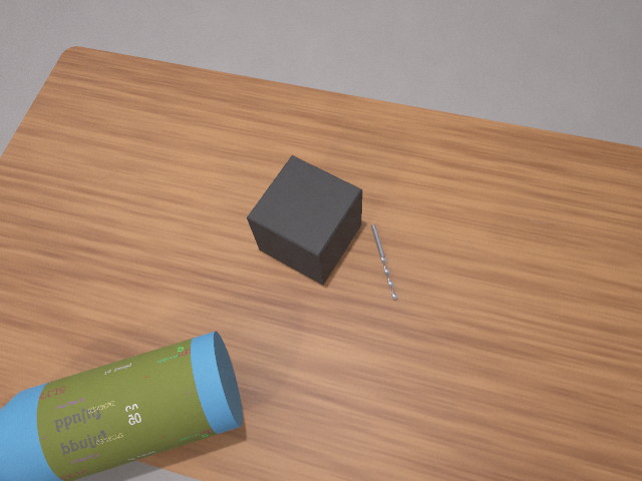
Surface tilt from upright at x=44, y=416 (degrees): 83
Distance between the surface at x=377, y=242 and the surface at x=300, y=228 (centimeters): 8.0
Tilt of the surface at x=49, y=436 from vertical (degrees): 74
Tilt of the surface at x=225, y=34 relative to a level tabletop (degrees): 0
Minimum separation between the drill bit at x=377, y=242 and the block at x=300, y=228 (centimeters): 0.8
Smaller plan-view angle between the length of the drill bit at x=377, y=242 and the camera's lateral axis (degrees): 77
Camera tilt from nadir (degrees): 25
